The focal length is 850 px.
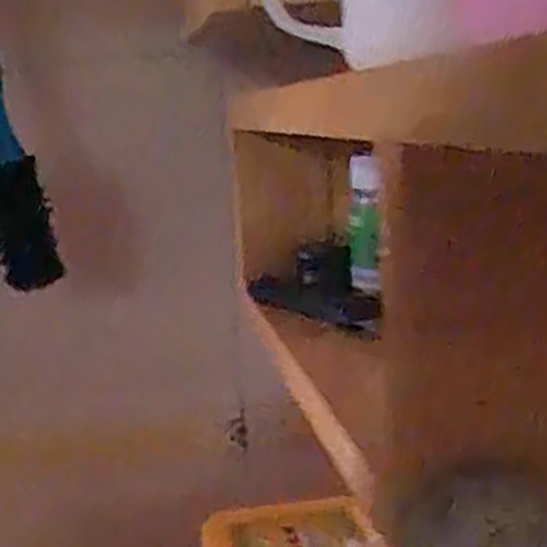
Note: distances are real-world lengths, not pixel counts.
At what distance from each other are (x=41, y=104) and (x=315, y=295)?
361mm

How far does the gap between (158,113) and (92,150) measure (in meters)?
0.116

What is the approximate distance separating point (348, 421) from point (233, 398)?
10.1cm

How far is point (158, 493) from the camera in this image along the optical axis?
30.07 inches

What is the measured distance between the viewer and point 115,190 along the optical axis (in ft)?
2.383

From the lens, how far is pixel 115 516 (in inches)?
29.82

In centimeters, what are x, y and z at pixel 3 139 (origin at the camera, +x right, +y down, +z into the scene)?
(-20.0, -9.9, 62.1)

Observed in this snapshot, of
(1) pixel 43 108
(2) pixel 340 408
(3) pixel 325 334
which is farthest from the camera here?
(1) pixel 43 108

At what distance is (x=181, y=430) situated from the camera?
0.737 metres

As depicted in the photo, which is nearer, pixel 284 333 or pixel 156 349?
pixel 284 333

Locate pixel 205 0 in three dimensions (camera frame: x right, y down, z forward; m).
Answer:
(-0.042, -0.165, 0.523)

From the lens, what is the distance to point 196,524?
0.771m

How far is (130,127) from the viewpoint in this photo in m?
0.700

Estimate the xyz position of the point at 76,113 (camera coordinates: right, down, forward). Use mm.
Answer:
(-174, -140, 744)

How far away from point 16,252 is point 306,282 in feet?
0.771

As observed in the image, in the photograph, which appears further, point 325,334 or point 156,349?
point 156,349

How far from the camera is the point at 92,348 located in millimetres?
709

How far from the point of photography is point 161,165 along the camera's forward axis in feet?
2.206

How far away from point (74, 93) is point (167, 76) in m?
0.150

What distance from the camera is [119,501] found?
750 millimetres

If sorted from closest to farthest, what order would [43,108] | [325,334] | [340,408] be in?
[325,334] < [340,408] < [43,108]

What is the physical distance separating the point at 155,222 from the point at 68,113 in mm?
140

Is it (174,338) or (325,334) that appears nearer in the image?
(325,334)
